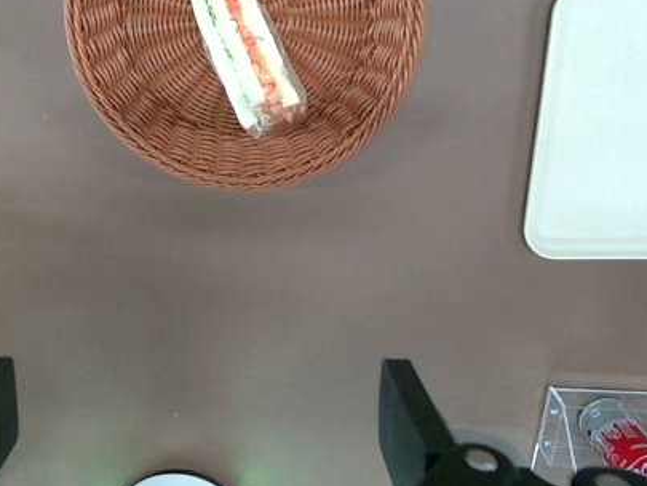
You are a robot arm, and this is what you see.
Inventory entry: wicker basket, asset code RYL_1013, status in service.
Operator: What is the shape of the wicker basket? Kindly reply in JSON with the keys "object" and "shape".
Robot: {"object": "wicker basket", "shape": "round"}
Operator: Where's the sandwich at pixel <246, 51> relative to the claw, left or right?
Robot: Right.
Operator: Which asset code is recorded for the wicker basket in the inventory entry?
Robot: RYL_1013
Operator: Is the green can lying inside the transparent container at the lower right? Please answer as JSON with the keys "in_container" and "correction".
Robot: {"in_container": true, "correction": "The can in the transparent container is red with white lettering, not green."}
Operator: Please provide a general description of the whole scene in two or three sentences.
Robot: The photo shows a grey-brown surface from above, with a wicker basket holding a wrapped sandwich at the top and part of a pale tray at the upper right. At the lower right, a drink can lies in a clear plastic container, and part of a white object with a dark rim is visible at the bottom edge. Black gripper parts extend into view from the left and the bottom.
